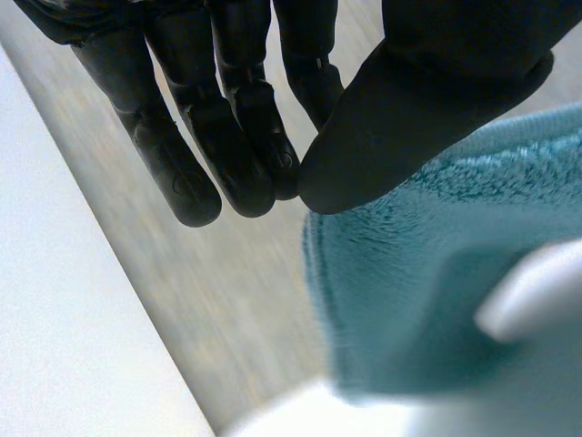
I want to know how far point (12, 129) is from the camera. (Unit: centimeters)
About 54.6 cm.

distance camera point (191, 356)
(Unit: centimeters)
About 61.2 cm.

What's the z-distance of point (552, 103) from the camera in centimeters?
About 57.4 cm.

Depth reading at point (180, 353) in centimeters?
About 61.3 cm.

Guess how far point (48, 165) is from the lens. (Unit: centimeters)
About 58.0 cm.

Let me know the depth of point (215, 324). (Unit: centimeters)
About 60.9 cm.

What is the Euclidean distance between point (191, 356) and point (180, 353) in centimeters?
About 2.0 cm.

